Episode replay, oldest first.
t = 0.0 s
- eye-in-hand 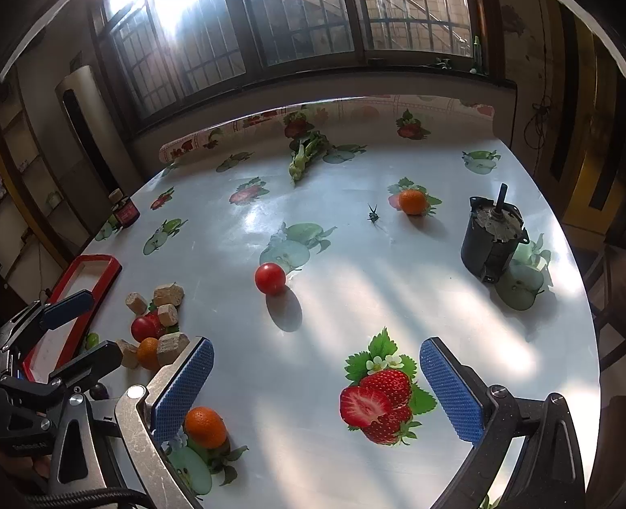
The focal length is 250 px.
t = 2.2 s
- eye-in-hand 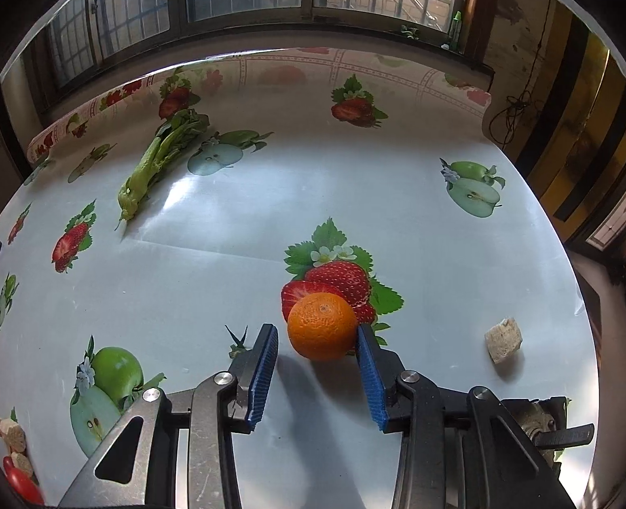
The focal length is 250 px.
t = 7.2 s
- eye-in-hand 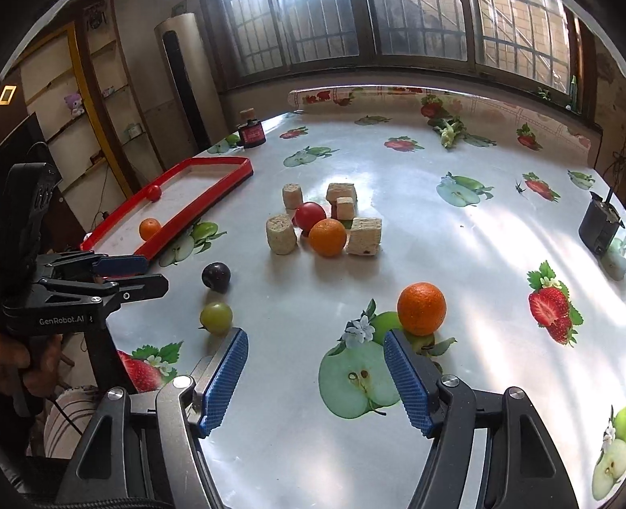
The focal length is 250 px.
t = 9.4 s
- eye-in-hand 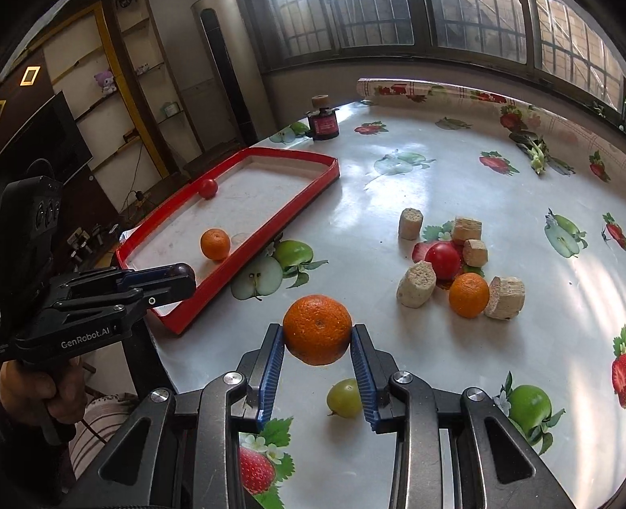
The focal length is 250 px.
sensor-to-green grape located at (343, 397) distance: 14 centimeters
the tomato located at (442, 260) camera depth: 19 centimeters
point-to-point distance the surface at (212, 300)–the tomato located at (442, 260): 22 centimeters
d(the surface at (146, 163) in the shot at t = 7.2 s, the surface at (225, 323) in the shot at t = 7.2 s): 225 centimeters
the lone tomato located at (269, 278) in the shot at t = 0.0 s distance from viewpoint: 24 centimeters
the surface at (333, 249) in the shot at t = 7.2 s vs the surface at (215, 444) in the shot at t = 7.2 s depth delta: 10 centimeters
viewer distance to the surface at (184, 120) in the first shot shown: 141 centimeters
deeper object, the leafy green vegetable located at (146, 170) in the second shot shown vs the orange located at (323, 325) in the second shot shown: the leafy green vegetable
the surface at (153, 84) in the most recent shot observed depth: 133 centimeters
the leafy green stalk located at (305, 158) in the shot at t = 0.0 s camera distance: 42 centimeters
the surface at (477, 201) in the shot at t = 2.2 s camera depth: 20 centimeters
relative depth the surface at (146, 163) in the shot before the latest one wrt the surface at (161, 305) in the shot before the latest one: 150 centimeters
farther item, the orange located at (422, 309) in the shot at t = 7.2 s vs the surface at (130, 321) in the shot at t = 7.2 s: the surface at (130, 321) in the shot at t = 7.2 s
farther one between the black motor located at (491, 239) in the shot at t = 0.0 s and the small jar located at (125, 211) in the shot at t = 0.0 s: the small jar
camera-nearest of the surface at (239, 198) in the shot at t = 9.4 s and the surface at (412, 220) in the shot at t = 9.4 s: the surface at (412, 220) in the shot at t = 9.4 s
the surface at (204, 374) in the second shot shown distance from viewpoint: 12 centimeters
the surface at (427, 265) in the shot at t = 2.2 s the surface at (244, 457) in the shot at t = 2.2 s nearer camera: the surface at (244, 457) in the shot at t = 2.2 s
